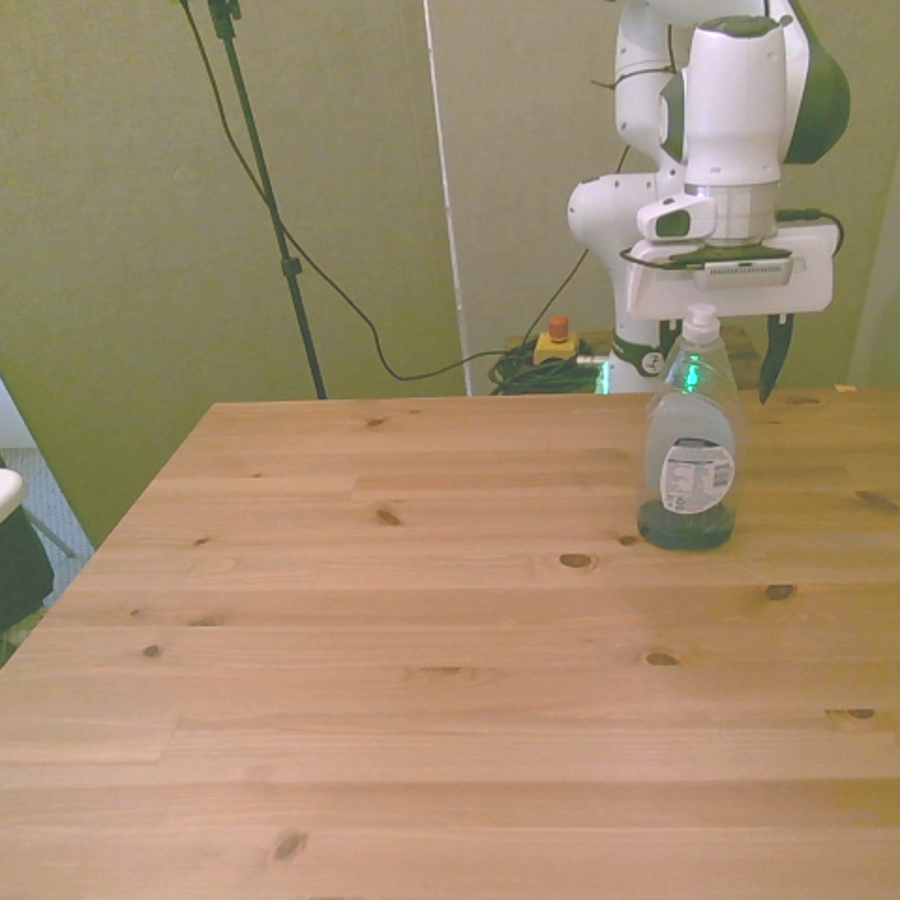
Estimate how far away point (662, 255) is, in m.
0.685
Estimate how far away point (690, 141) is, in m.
0.651
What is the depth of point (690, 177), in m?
0.665
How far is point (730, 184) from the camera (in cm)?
64.0
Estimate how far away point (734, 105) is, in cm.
61.2
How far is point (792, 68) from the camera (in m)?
0.690
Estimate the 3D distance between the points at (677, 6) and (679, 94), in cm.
21.3
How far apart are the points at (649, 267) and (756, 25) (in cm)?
21.1
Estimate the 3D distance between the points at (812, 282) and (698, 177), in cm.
15.2
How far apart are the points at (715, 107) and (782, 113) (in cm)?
6.1
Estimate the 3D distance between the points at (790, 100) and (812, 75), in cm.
3.1
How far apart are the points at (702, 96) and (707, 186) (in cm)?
7.2
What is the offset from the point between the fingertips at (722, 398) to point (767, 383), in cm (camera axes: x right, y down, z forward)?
4.1, -1.4, -2.1
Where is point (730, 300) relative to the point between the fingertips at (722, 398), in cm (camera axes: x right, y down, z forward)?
-0.9, -8.9, -6.6
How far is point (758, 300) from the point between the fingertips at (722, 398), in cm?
11.3
